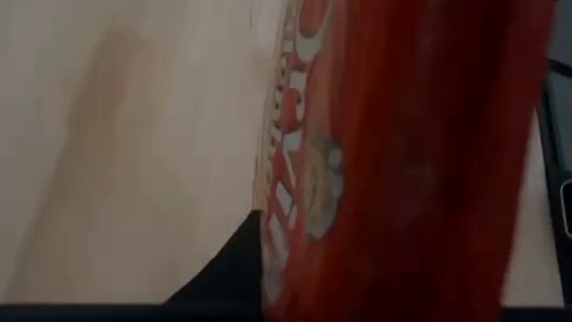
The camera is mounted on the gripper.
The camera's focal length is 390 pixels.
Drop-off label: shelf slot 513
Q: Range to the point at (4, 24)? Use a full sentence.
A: From the lens, the point at (4, 24) is about 0.212 m away.
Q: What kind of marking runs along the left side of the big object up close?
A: It has large pale lettering running along its side.
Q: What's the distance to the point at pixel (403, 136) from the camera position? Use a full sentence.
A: In this image, the depth of the point at pixel (403, 136) is roughly 0.048 m.
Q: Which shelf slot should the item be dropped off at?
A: Shelf slot 513
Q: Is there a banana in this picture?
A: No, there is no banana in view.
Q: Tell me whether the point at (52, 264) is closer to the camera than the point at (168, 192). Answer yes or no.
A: Yes
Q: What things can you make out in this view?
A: I can see a large red object with lettering, a pale surface behind it, and some dark parts along the edges.
